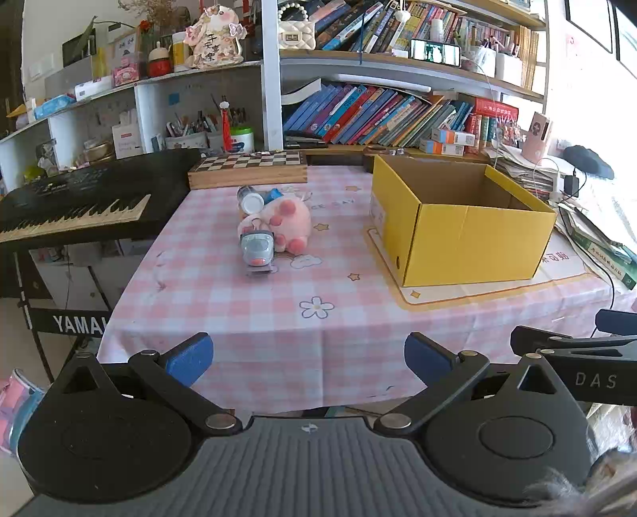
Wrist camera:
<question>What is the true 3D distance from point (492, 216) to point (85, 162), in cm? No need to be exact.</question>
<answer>Best guess: 122 cm.</answer>
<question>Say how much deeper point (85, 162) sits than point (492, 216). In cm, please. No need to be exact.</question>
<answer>Just about 52 cm.</answer>
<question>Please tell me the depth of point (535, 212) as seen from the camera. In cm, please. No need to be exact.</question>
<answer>That's 31 cm.</answer>
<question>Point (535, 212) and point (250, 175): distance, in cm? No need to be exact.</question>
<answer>~58 cm</answer>
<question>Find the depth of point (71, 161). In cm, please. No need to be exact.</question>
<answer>82 cm.</answer>
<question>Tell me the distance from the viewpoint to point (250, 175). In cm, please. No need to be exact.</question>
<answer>67 cm or so.</answer>
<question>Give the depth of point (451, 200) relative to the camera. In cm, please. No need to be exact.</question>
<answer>52 cm from the camera.</answer>
